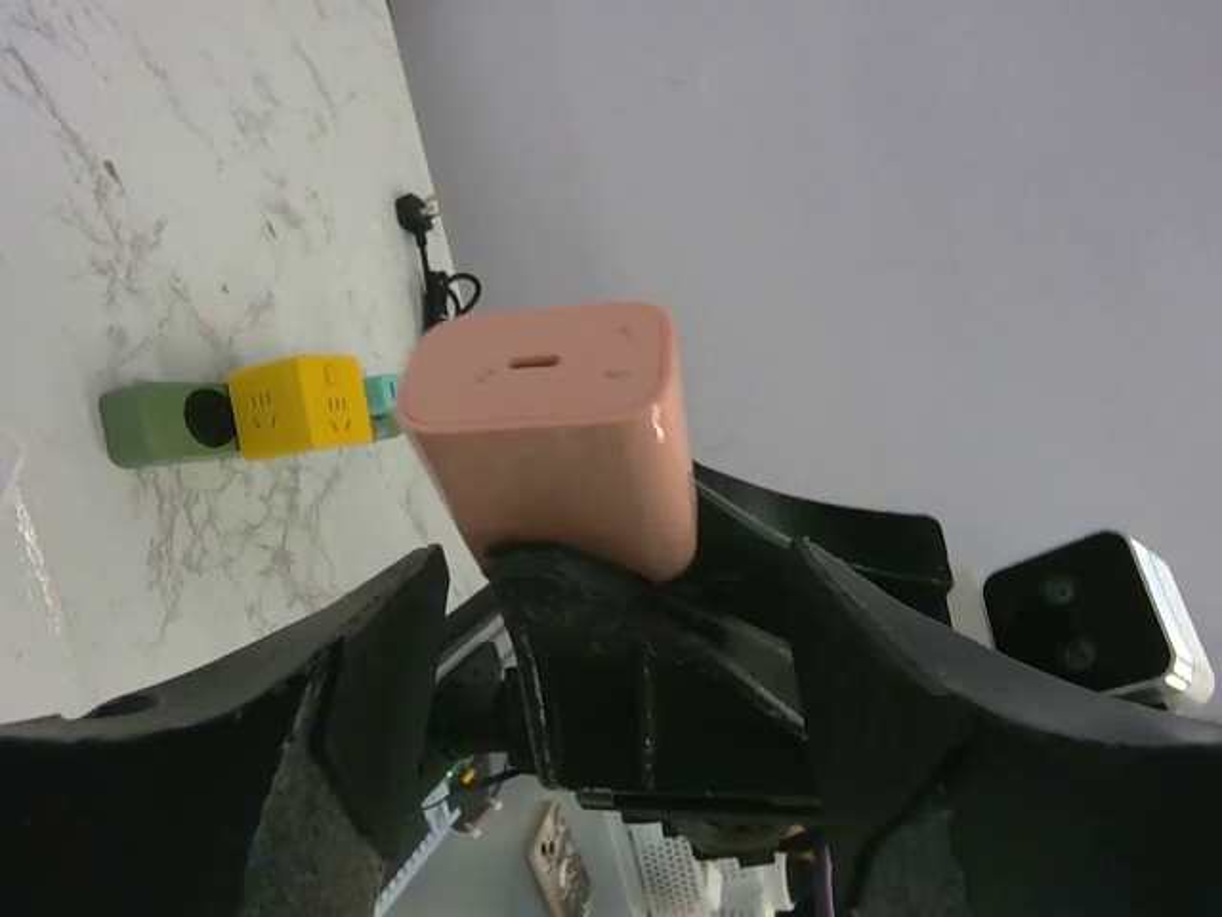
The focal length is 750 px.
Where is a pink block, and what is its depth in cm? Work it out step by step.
Location: (554, 430)
Edges: (423, 459), (685, 437)
Size in pixels = √((685 - 423)² + (459 - 437)²) = 263 px
True size ≈ 4.0 cm
Distance from the camera = focal length × true size / size in pixels = 750 × 4.0 / 263 = 11.4 cm
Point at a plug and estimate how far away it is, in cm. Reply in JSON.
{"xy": [209, 417], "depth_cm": 45.8}
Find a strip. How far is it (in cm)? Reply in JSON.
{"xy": [149, 425], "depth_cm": 42.1}
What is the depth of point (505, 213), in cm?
88.2
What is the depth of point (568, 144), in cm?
84.8
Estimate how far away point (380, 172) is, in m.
0.737
